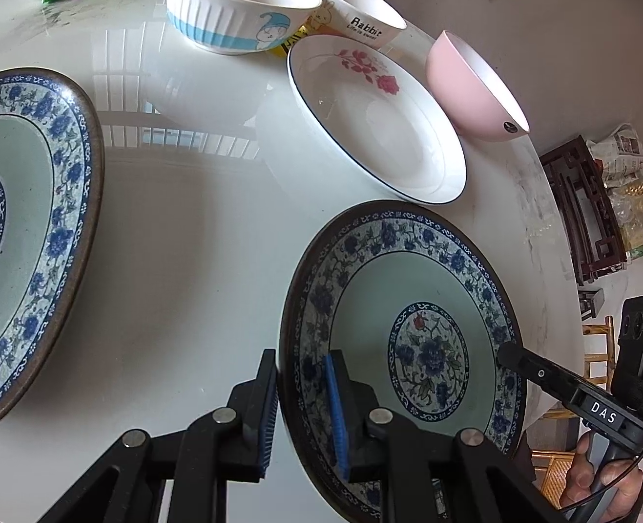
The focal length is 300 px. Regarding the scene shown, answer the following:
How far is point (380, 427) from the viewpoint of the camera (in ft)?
0.23

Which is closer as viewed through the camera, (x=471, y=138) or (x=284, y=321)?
(x=284, y=321)

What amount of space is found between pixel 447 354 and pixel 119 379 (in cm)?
18.7

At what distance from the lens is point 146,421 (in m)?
0.10

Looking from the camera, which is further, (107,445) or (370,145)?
(370,145)

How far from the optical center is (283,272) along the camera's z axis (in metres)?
0.15

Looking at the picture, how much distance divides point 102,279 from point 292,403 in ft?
0.32

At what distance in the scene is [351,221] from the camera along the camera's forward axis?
152 millimetres

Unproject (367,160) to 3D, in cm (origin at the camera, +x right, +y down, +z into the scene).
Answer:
(3.5, -7.4, 21.0)

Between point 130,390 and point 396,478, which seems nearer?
point 396,478

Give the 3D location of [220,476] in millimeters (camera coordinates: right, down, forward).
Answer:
(-24, 52, 55)

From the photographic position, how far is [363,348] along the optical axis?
0.15 m

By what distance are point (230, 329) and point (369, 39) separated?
0.879 ft

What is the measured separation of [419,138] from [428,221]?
11.6 cm

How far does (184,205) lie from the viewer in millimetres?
136

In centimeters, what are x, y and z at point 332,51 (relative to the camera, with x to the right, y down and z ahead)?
(1.3, -18.3, 21.4)

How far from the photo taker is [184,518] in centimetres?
3.7

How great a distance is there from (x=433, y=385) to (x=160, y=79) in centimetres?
26.3

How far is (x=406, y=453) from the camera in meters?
0.06

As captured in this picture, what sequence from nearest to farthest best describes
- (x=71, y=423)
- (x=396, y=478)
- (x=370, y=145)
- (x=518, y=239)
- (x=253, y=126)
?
(x=396, y=478), (x=71, y=423), (x=253, y=126), (x=370, y=145), (x=518, y=239)

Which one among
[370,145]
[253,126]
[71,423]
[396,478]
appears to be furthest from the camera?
[370,145]

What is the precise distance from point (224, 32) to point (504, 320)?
0.28 metres

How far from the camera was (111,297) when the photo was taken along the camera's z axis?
106 millimetres
